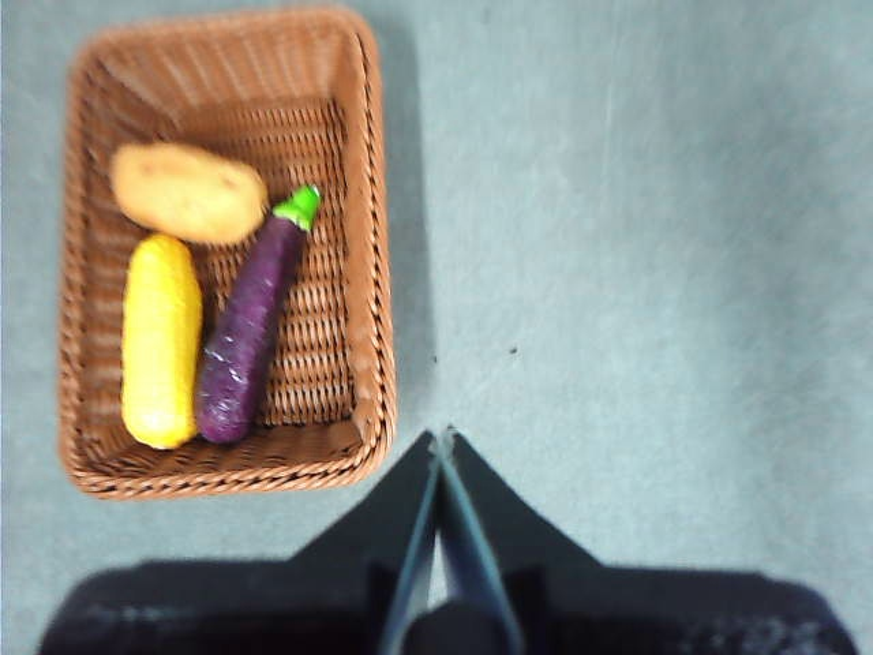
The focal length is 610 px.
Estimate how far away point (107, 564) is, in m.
0.399
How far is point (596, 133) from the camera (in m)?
0.423
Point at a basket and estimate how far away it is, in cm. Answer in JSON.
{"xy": [366, 273], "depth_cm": 35.7}
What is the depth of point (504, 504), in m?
0.095
